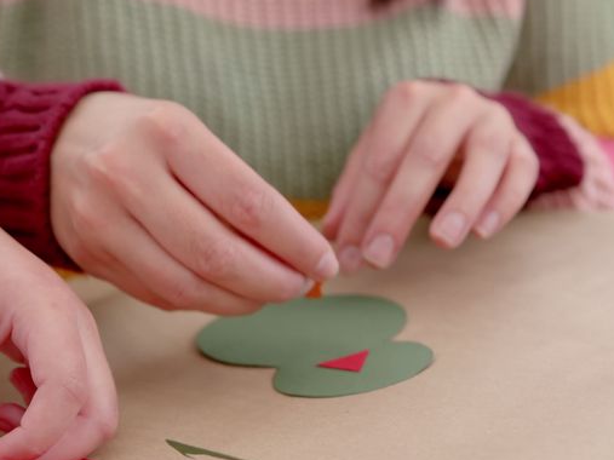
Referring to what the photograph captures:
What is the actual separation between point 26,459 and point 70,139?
21 centimetres

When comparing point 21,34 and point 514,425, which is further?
point 21,34

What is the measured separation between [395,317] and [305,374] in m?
0.07

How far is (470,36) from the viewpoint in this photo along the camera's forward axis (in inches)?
35.5

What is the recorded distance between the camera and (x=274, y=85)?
2.80 ft

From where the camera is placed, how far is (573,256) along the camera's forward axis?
61 cm

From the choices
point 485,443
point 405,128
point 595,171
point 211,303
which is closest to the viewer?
point 485,443

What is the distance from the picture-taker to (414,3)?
34.5 inches

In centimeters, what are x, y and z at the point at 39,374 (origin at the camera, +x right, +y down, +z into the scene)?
(-10, 5, 41)

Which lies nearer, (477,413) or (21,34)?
(477,413)

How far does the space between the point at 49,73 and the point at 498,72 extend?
0.35m

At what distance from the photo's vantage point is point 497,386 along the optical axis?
457 mm

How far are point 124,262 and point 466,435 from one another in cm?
18

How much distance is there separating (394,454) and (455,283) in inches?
7.7

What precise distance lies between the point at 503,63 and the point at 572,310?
0.42 m

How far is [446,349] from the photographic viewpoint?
50cm

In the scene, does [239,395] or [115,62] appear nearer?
[239,395]

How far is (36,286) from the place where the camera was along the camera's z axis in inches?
17.6

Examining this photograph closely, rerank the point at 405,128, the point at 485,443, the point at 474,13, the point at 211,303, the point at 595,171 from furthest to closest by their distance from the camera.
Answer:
the point at 474,13 > the point at 595,171 > the point at 405,128 > the point at 211,303 > the point at 485,443

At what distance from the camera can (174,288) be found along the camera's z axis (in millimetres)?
502

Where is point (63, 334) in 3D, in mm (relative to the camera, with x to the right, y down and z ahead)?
(-91, 39, 426)

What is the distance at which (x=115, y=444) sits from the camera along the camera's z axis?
17.1 inches

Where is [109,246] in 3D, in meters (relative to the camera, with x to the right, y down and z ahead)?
(-0.09, 0.01, 0.51)
